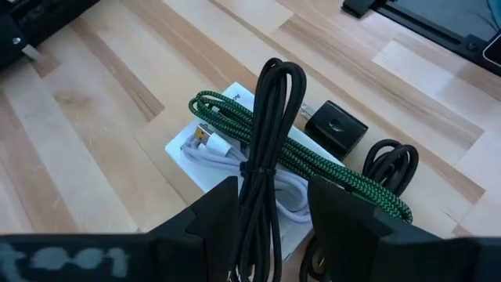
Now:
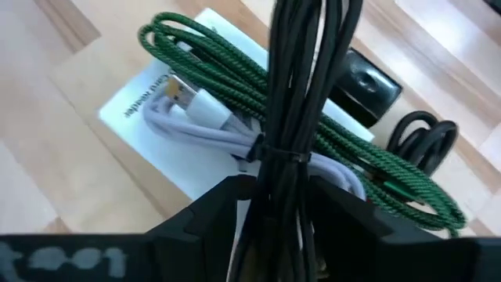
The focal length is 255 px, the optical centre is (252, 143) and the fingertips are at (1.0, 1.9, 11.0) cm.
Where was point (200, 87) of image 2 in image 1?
[216, 132]
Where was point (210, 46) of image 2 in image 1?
[229, 107]
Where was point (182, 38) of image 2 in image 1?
[213, 104]
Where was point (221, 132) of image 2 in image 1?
[225, 158]
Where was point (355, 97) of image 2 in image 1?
[331, 136]
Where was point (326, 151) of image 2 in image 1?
[305, 170]
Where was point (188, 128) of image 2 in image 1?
[207, 156]
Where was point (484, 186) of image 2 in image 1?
[464, 197]
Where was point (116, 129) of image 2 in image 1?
[173, 157]
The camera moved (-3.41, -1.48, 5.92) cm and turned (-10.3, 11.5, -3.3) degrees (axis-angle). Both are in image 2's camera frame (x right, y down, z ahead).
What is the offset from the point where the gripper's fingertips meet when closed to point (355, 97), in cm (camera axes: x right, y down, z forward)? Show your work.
In image 1: (331, 136)
Lens distortion: small
Without the rotation = (331, 136) rotated by (10.3, -11.5, 3.3) degrees = (280, 94)
Parallax in x = 280 - 355 = -75 px
Pixels from centre = 280 - 252 = 28 px
Depth = (focal length * move right - pixels from centre * move ahead) / parallax = (255 * (-3.41) - 28 * 5.92) / (-75) = (-869.55 - 165.76) / (-75) = -1035.31 / (-75) = 13.8 cm
Right of the camera = (x - centre x) * depth / focal length = (355 - 252) * 13.8 / 255 = 5.6 cm
Down from the camera = (y - centre y) * depth / focal length = (97 - 143) * 13.8 / 255 = -2.5 cm
Offset = (right, down, depth) - fingertips = (5.6, -2.5, 13.8) - (1.0, 1.9, 11.0) = (4.6, -4.4, 2.8) cm
Between the fingers? no
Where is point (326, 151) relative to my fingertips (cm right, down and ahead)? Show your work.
In image 1: (305, 170)
Lens distortion: small
Without the rotation = (305, 170) rotated by (10.3, -11.5, 3.3) degrees = (253, 125)
Parallax in x = 253 - 326 = -73 px
Pixels from centre = 253 - 252 = 1 px
Depth = (focal length * move right - pixels from centre * move ahead) / parallax = (255 * (-3.41) - 1 * 5.92) / (-73) = (-869.55 - 5.92) / (-73) = -875.47 / (-73) = 12.0 cm
Right of the camera = (x - centre x) * depth / focal length = (326 - 252) * 12.0 / 255 = 3.5 cm
Down from the camera = (y - centre y) * depth / focal length = (151 - 143) * 12.0 / 255 = 0.4 cm
Offset = (right, down, depth) - fingertips = (3.5, 0.4, 12.0) - (1.0, 1.9, 11.0) = (2.5, -1.5, 1.0) cm
Between the fingers? no
